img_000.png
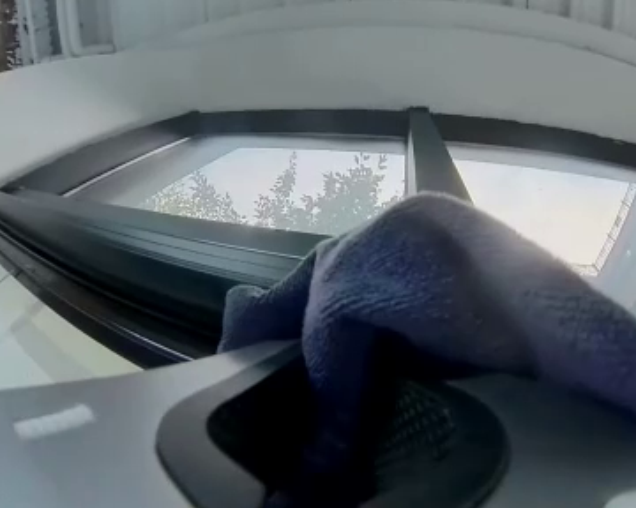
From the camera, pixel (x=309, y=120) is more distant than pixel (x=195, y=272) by 76 centimetres.
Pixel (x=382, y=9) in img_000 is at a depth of 69 centimetres.
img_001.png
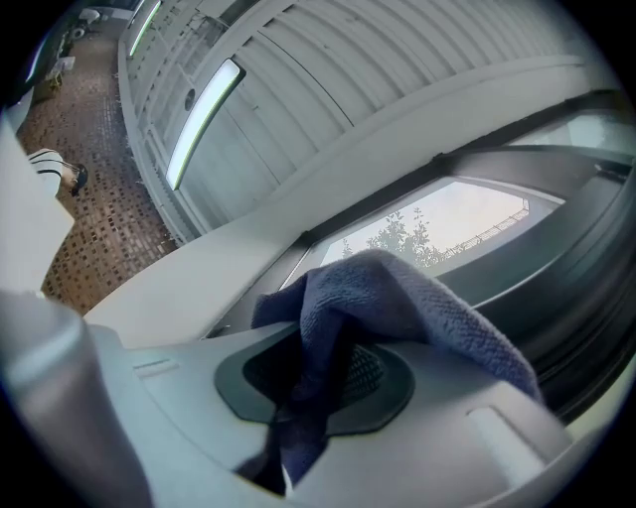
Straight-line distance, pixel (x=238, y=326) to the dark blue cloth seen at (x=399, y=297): 52 centimetres.
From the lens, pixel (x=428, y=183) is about 65 centimetres away.
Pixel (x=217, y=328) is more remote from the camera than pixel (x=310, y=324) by 30 centimetres.
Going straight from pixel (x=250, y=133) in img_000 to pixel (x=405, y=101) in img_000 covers 61 centimetres.
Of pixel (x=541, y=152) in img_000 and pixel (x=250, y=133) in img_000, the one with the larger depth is pixel (x=250, y=133) in img_000.
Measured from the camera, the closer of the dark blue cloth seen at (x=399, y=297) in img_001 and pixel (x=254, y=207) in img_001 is the dark blue cloth seen at (x=399, y=297) in img_001.
